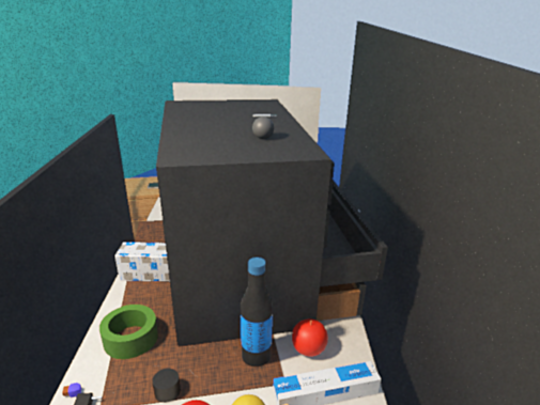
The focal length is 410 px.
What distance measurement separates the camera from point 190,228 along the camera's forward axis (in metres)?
0.743

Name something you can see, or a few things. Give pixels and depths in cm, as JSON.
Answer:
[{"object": "ball", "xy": [263, 127], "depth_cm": 80.3}, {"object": "bottle", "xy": [256, 316], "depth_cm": 75.7}, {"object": "box", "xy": [142, 262], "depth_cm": 103.4}]

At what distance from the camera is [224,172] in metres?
0.708

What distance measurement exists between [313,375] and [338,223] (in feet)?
1.481

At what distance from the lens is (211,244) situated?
765 mm

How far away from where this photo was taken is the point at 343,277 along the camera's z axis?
0.880m

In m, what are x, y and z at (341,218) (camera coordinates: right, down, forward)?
(0.187, 0.042, 1.076)

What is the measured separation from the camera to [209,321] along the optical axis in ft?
2.771

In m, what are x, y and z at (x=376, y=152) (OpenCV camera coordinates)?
(0.349, -0.164, 1.345)

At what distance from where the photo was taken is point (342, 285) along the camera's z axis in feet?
3.260

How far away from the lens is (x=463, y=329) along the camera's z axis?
0.736 m

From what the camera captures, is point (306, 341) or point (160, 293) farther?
point (160, 293)

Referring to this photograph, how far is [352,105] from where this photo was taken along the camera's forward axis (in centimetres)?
174.0

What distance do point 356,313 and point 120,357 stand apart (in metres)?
0.511

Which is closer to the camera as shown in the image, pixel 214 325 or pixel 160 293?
pixel 214 325

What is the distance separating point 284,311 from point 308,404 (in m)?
0.197

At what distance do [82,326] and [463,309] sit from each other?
1327 mm

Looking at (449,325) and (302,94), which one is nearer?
(449,325)
